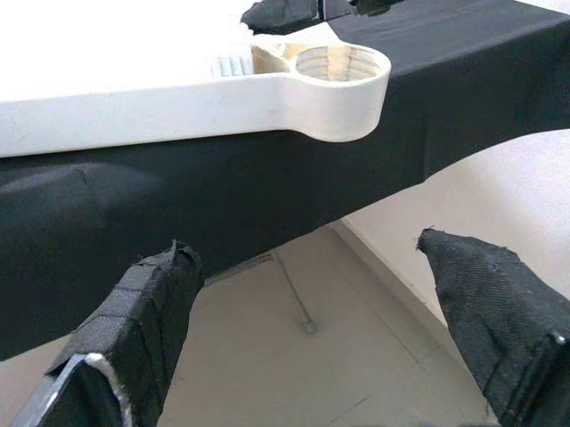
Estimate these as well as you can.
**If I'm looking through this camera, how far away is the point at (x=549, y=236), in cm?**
approximately 52.8cm

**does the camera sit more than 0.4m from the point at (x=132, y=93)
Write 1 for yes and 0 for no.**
0

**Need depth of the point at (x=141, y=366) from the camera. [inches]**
approximately 2.7in

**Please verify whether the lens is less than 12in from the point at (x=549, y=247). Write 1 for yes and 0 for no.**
0

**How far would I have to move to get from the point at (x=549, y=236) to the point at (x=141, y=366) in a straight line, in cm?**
approximately 62.0cm

